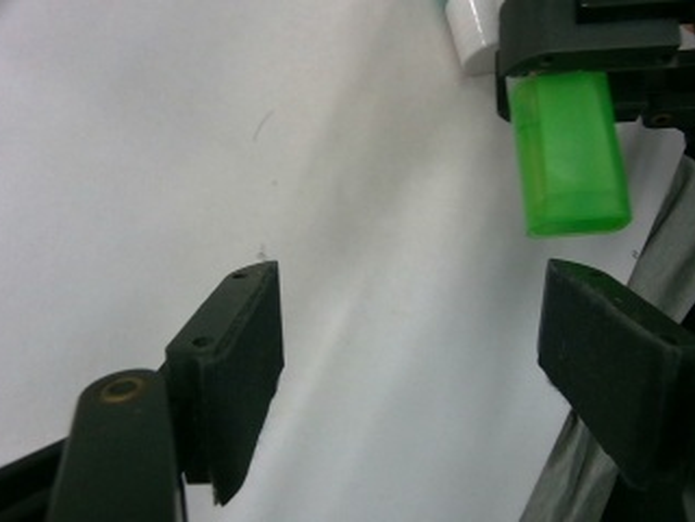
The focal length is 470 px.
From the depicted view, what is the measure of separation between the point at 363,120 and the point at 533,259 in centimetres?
8.8

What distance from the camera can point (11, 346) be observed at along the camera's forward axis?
16.8 cm

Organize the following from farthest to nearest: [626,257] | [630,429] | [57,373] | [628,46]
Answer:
[626,257] → [57,373] → [628,46] → [630,429]

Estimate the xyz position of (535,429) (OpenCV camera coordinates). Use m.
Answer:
(0.073, 0.065, 0.177)

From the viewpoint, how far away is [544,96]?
11.5 cm

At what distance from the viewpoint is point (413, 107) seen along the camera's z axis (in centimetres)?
19.1

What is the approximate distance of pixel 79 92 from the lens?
0.593 ft

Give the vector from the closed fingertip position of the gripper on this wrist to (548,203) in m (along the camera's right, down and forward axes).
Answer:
(0.033, -0.021, 0.003)

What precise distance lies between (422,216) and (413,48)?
7.1 cm

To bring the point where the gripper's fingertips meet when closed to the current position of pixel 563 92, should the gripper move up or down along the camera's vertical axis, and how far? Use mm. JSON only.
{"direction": "up", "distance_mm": 49}

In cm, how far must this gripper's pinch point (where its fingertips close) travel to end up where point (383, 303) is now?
6.8

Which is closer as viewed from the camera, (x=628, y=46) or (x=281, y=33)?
(x=628, y=46)

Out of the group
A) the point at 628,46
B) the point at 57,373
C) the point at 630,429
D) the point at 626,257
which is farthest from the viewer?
the point at 626,257

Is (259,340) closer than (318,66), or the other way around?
(259,340)

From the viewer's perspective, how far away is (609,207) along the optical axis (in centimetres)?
11.0

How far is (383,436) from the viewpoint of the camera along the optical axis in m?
0.173

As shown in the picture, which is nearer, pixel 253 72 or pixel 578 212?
pixel 578 212

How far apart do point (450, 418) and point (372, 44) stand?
152 mm

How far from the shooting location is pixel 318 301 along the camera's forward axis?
6.99 inches

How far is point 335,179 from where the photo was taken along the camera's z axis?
0.184 m

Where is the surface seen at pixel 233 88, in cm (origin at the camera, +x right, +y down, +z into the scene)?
(-4.4, -6.7, 18.6)

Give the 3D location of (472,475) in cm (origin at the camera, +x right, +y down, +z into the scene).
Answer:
(4.7, 8.0, 17.3)

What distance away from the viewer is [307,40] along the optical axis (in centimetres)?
19.1

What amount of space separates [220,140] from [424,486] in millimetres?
151

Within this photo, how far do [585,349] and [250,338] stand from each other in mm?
60

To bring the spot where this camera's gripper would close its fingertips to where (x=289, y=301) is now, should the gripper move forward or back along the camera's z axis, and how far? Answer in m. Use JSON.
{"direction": "forward", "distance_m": 0.065}

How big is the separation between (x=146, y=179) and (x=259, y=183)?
41mm
